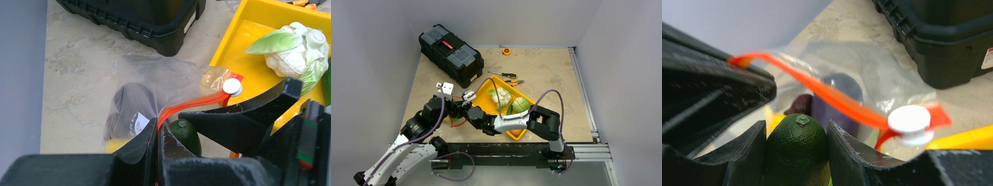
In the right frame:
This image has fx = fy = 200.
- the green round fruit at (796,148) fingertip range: 0.031 m
